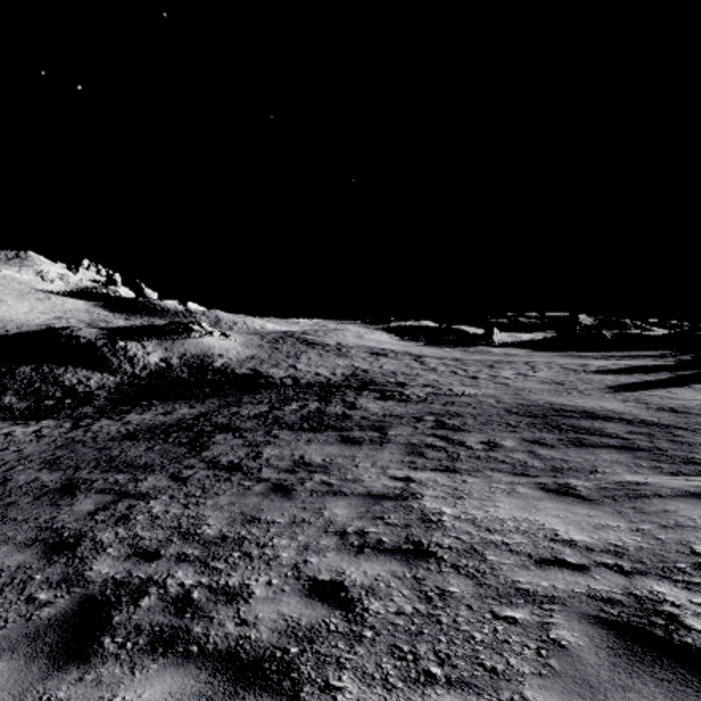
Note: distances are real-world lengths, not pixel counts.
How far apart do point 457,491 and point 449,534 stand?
198 centimetres

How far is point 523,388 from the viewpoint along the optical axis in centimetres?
2154

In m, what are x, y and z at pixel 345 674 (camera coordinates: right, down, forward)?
(-0.03, 1.97, 3.15)

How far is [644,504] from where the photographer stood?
6.25 m

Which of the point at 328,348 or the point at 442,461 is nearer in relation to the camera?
the point at 442,461

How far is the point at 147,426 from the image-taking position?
16911mm

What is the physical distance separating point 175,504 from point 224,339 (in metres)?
40.3

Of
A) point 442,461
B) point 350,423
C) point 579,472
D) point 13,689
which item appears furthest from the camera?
point 350,423

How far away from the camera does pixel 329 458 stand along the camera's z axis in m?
10.4

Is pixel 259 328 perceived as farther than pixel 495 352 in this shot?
Yes

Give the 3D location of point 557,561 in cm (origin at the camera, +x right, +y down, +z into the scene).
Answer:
(181, 186, 453)

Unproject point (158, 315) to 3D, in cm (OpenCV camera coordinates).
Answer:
(-2773, -499, 7308)

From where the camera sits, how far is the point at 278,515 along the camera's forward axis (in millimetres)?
6740

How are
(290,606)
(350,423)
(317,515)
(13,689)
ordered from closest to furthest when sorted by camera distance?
(13,689) < (290,606) < (317,515) < (350,423)

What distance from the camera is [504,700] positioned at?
2.77 m

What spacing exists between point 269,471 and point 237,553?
4.23 metres

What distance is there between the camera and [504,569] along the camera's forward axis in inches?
174

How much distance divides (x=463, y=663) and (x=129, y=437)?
1365cm

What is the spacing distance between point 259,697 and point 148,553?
3.13 m

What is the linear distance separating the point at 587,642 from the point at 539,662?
384 mm

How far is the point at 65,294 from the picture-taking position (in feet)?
257

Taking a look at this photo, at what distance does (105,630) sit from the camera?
4.00m

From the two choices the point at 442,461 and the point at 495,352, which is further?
the point at 495,352
